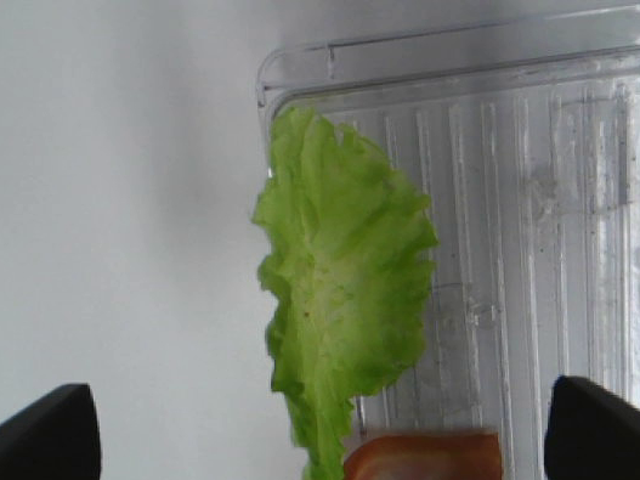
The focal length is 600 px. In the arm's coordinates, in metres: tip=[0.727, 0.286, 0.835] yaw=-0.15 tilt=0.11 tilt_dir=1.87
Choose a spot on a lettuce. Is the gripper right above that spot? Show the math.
Lettuce: at (346, 225)
Going straight down, the gripper lands at: (329, 301)
Gap right in the picture ~ 0.005 m
Gap up in the picture ~ 0.024 m
Picture right, in the arm's axes = (cos(yaw), sin(yaw)) = (cos(-0.15), sin(-0.15)) = (0.989, -0.149)
Picture up, in the arm's axes = (-sin(yaw), cos(yaw)) = (0.149, 0.989)
Move = gap right * picture right + gap up * picture up = 0.005 * (0.989, -0.149) + 0.024 * (0.149, 0.989) = (0.009, 0.023) m
New position = tip + move = (0.727, 0.286) + (0.009, 0.023) = (0.736, 0.309) m
Distance to move = sqrt(0.009**2 + 0.023**2) = 0.025 m
Lined up (within 0.02 m)? 0.025 >= 0.02, so no
